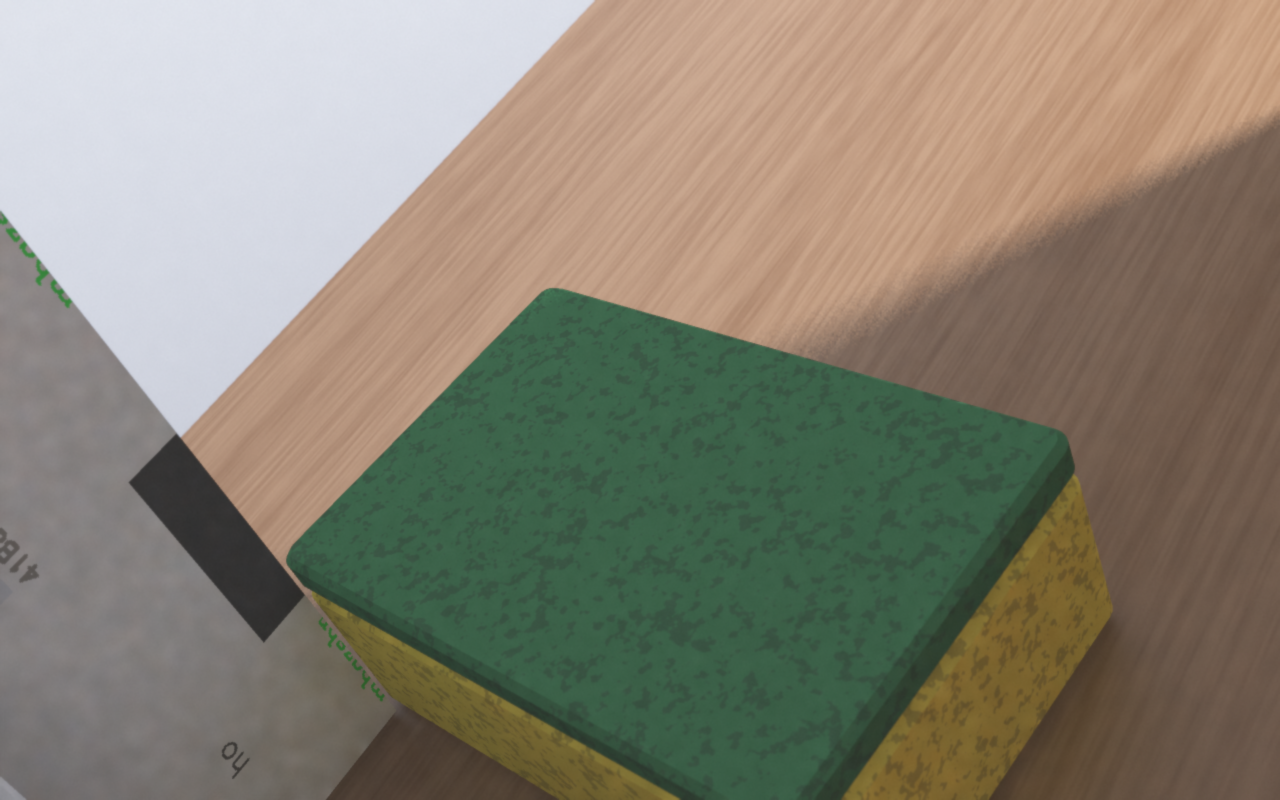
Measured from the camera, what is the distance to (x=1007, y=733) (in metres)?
0.176

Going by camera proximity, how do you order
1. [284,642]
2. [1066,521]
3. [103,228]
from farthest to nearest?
[103,228] → [284,642] → [1066,521]

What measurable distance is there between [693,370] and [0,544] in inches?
3.36

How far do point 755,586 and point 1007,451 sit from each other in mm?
32

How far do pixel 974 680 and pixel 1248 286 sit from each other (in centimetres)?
8.8

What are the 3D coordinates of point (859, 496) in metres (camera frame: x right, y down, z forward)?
(0.025, 0.011, 0.175)

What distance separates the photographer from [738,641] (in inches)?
6.54

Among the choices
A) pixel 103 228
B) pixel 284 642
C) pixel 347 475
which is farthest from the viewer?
pixel 103 228

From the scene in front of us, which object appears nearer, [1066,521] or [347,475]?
[1066,521]

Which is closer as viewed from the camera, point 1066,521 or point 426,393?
point 1066,521

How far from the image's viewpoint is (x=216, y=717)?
0.198 metres

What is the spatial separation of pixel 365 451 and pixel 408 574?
80mm

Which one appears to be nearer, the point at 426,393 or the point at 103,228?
the point at 426,393

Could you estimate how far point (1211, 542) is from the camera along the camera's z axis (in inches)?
7.60

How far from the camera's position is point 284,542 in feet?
0.853

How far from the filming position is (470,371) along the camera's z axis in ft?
0.718

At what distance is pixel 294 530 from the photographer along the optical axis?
0.261m

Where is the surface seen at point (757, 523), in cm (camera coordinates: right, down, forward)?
(1.3, 1.4, 17.8)

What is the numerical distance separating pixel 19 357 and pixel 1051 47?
19.1cm

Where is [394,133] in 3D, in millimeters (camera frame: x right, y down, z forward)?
(-89, -96, 562)

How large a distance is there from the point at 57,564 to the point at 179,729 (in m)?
0.029

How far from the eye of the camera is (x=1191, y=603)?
0.188 m

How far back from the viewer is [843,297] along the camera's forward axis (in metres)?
0.253
